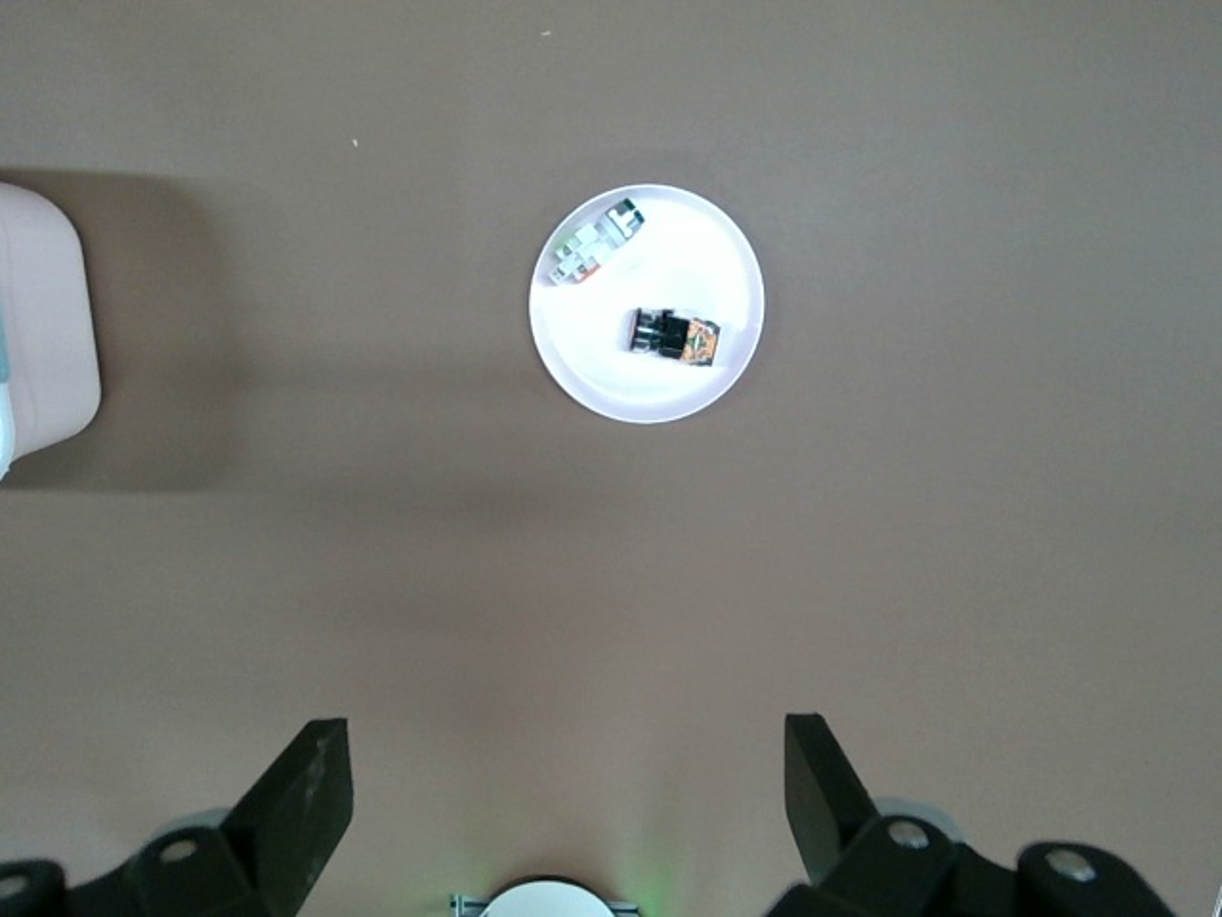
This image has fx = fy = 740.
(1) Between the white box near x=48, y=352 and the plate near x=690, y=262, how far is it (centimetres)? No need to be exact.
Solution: roughly 48 cm
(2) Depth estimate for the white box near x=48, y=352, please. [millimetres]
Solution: Somewhere near 527 mm.
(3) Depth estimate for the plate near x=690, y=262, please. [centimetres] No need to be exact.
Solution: Somewhere near 58 cm.
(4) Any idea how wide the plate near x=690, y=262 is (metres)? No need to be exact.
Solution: 0.18 m wide.
